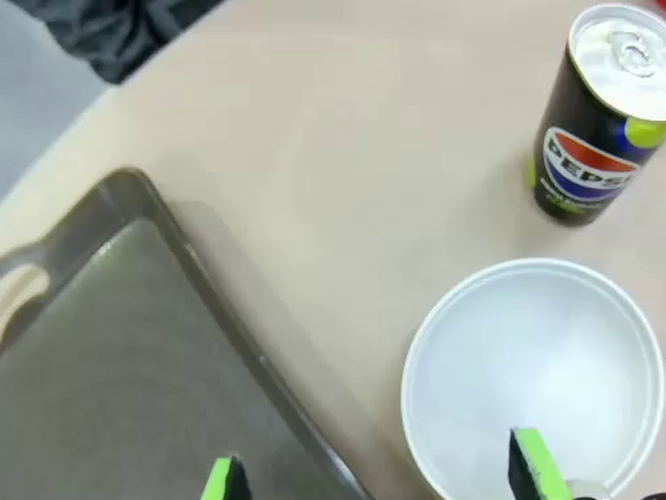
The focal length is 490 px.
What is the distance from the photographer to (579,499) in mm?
87

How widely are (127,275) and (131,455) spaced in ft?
0.329

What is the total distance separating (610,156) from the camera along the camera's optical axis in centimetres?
17.6

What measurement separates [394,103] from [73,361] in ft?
0.788

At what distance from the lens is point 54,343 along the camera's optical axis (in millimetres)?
252

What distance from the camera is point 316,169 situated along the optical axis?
0.269m

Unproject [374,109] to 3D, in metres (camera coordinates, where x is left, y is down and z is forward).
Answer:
(-0.024, -0.083, 0.277)

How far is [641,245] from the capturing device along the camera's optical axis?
0.797ft

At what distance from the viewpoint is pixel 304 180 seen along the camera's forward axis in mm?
268

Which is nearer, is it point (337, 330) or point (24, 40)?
point (337, 330)

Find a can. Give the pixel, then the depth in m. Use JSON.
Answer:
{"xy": [605, 117], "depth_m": 0.159}

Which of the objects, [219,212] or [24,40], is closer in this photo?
[219,212]

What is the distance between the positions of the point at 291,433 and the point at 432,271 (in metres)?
0.110

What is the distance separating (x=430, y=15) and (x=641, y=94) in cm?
18.0

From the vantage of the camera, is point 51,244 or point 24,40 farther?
point 24,40

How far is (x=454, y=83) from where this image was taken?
10.93 inches

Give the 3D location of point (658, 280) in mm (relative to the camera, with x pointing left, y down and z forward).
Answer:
(-188, 16, 237)

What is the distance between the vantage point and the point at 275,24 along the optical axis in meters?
0.300
